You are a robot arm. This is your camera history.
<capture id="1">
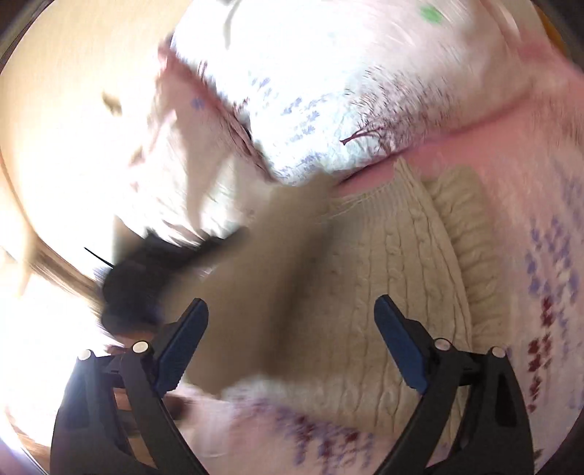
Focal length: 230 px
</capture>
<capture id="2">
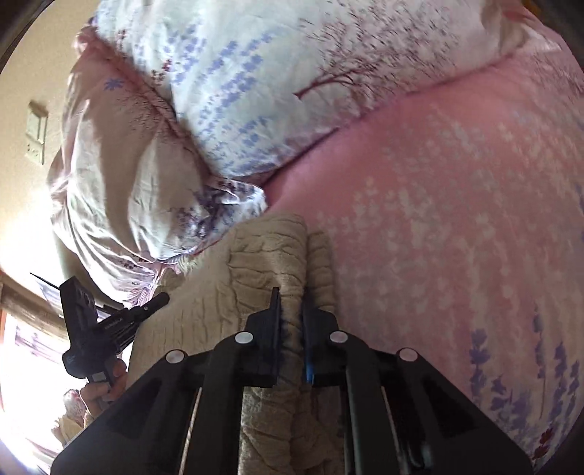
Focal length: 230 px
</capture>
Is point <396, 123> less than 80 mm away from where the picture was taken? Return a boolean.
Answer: False
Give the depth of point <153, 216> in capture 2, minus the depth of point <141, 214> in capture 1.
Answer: -201 mm.
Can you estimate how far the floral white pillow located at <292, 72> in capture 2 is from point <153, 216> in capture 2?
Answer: 210 mm.
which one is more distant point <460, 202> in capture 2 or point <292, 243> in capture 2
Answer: Point <292, 243> in capture 2.
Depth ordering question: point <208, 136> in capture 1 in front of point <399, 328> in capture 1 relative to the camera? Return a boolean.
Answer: False
